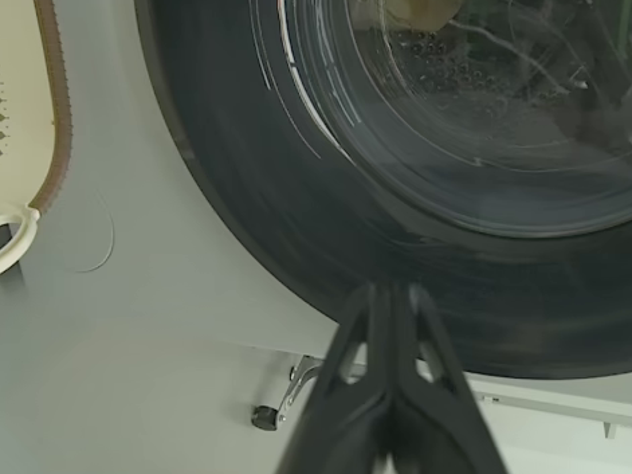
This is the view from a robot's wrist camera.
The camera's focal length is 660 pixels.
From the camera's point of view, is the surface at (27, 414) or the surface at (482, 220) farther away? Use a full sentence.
Between the surface at (27, 414) and the surface at (482, 220), the one that lies farther from the camera is the surface at (27, 414).
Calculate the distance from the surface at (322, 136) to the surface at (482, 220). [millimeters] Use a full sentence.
The distance separating the surface at (322, 136) and the surface at (482, 220) is roughly 124 mm.
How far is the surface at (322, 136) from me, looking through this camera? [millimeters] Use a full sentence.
The surface at (322, 136) sits 443 mm from the camera.
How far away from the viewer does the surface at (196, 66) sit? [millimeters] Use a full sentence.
The distance between the lens and the surface at (196, 66) is 417 mm.
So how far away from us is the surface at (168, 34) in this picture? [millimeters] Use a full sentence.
The surface at (168, 34) appears at a camera distance of 406 mm.
